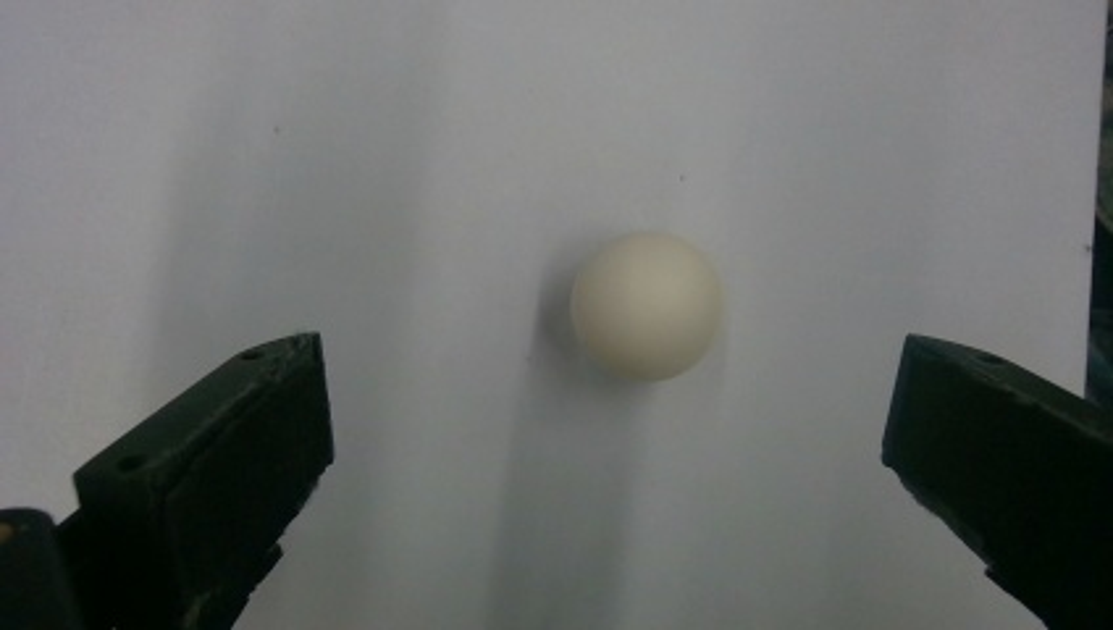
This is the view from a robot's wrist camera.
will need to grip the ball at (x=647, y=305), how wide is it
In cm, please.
Something like 3.9 centimetres.
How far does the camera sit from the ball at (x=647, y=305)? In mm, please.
140 millimetres, roughly.
